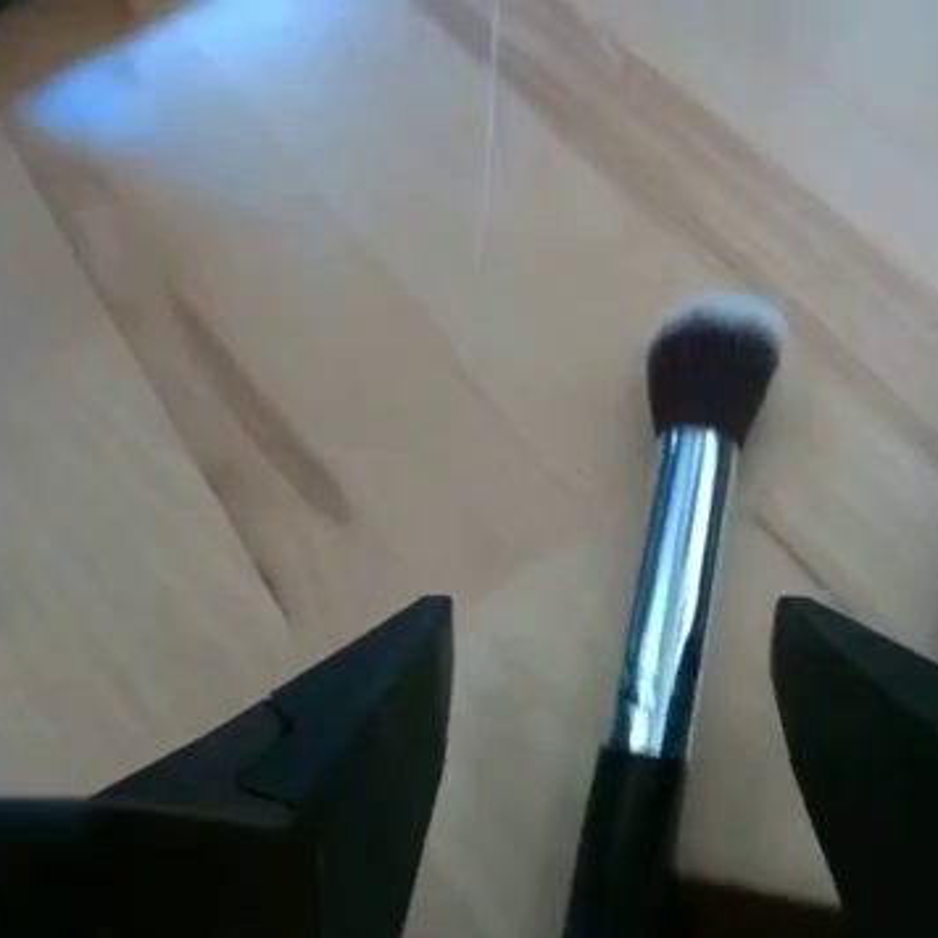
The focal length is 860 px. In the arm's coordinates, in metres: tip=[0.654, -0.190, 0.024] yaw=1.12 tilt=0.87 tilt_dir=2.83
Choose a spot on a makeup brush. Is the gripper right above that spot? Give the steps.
Makeup brush: at (689, 501)
Going straight down, the gripper lands at: (628, 660)
Gap right in the image ~ 0.010 m
Gap up in the image ~ 0.023 m
Image right, in the arm's axes = (cos(yaw), sin(yaw)) = (cos(1.12), sin(1.12)) = (0.436, 0.900)
Image up, in the arm's axes = (-sin(yaw), cos(yaw)) = (-0.900, 0.436)
Move = gap right * image right + gap up * image up = 0.010 * (0.436, 0.900) + 0.023 * (-0.900, 0.436) = (-0.016, 0.019) m
Target = tip + move = (0.654, -0.190) + (-0.016, 0.019) = (0.638, -0.171) m
Length of the move = sqrt((-0.016)**2 + 0.019**2) = 0.025 m
Lined up (within 0.02 m)? 0.025 >= 0.02, so no
